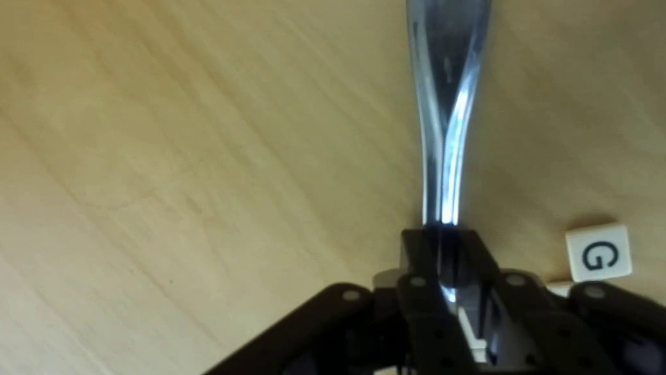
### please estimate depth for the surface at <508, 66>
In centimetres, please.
15.0 cm

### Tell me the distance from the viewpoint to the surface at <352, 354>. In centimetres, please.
11.9 cm

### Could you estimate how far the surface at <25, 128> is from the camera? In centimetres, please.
19.8 cm

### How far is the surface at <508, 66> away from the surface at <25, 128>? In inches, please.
7.3 in

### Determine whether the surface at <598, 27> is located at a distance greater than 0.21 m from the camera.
no

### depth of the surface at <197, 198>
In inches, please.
7.4 in

